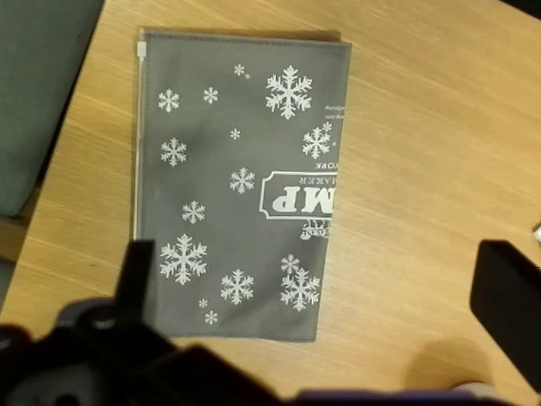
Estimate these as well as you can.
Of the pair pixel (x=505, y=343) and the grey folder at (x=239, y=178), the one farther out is the grey folder at (x=239, y=178).
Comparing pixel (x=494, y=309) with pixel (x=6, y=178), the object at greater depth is pixel (x=6, y=178).
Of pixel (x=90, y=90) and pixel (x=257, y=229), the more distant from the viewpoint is pixel (x=257, y=229).
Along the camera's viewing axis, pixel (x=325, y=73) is 50.0 cm out.
